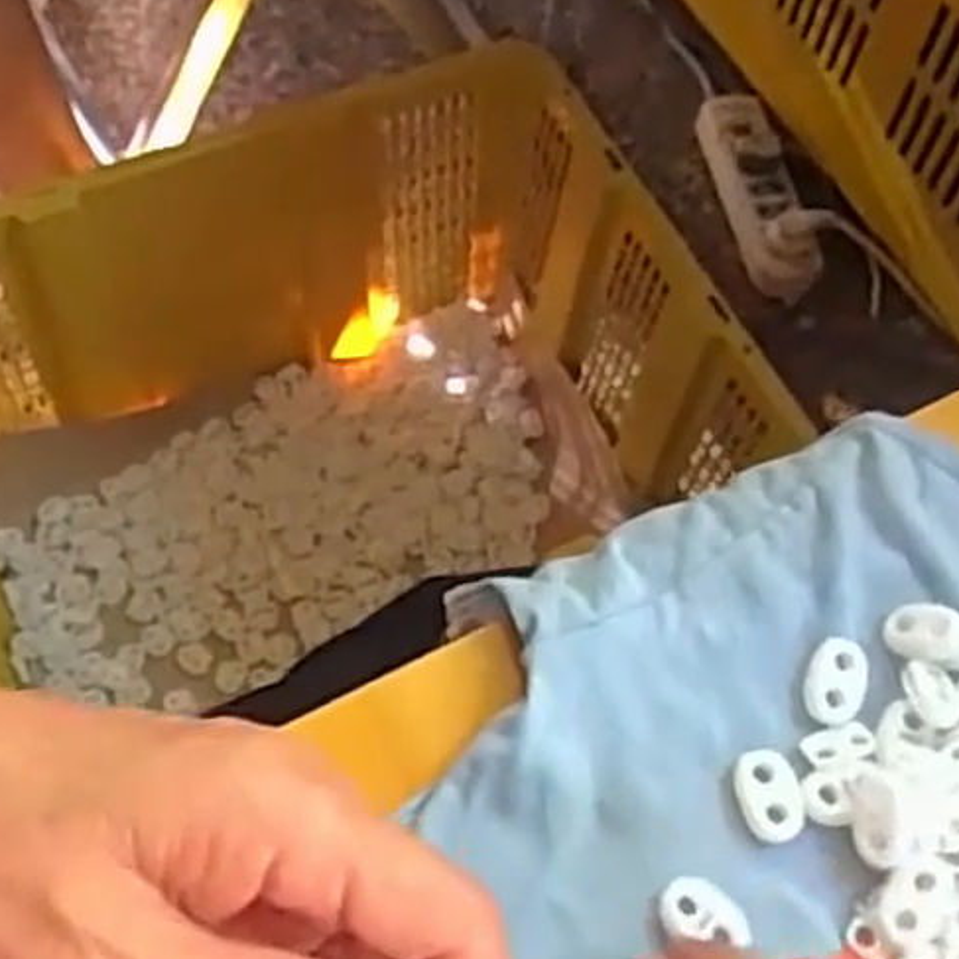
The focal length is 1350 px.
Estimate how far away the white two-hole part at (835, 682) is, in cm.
35.3
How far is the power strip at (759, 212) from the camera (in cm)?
112.0
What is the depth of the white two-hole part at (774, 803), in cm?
33.8
